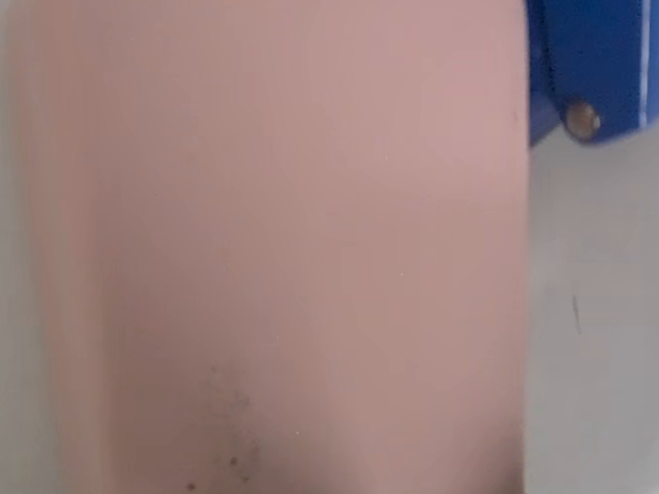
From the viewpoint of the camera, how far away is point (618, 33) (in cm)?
10.5

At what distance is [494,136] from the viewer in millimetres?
97

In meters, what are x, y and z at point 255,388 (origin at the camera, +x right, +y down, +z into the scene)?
(-0.009, 0.016, 0.080)

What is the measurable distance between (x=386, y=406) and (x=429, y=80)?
0.04 metres

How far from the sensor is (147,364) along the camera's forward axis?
0.07 m

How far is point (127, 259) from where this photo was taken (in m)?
0.07

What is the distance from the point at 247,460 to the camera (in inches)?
3.13

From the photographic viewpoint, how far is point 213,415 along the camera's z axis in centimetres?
7.7

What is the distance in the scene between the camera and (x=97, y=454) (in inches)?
2.90

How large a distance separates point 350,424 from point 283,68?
43mm

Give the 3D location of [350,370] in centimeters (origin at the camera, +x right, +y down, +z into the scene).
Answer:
(0.2, 1.5, 8.6)

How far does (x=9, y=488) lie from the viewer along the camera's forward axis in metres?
0.09

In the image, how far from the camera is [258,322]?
0.260 ft

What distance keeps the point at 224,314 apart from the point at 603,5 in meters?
0.07

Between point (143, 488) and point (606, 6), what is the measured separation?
0.295 feet

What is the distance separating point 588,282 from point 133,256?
4.82 inches

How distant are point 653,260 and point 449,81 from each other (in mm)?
110

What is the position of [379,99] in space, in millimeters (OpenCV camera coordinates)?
(6, -17, 87)
